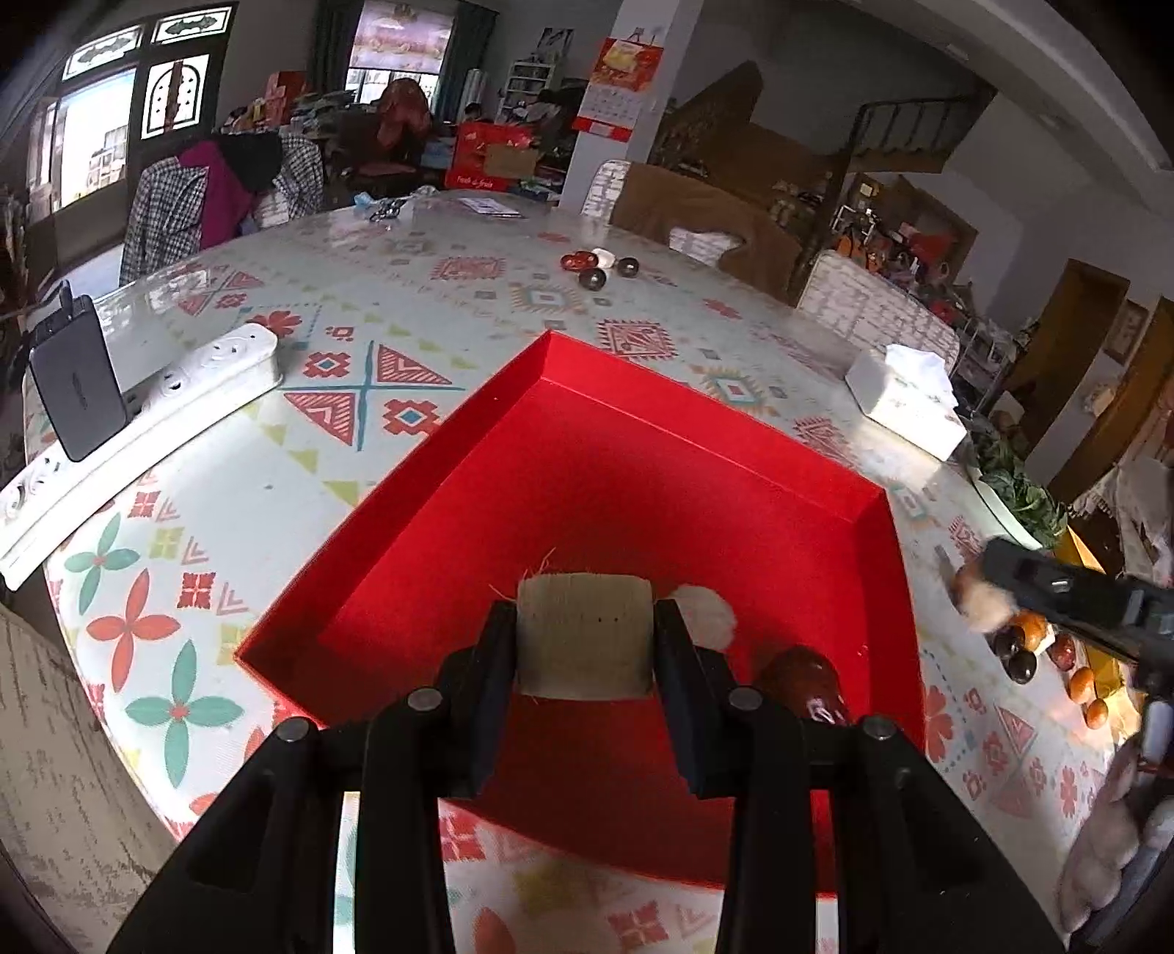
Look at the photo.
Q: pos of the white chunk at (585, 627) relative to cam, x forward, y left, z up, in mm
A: (104, 0, -32)
